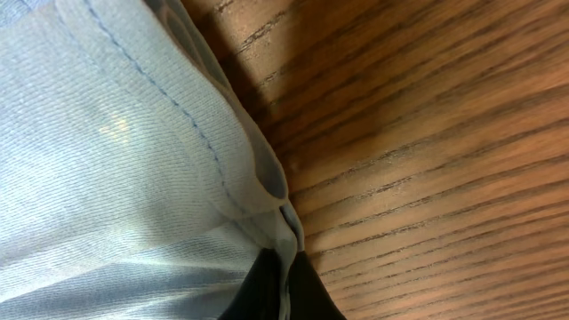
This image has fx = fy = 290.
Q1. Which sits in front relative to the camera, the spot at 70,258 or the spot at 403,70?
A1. the spot at 403,70

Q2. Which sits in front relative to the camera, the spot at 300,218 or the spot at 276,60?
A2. the spot at 276,60

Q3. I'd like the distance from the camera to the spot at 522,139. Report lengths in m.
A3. 0.072m

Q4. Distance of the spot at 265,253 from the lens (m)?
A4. 0.086m

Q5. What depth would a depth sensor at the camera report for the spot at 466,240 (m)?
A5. 0.089m

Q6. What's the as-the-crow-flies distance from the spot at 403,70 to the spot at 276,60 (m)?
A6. 0.029m

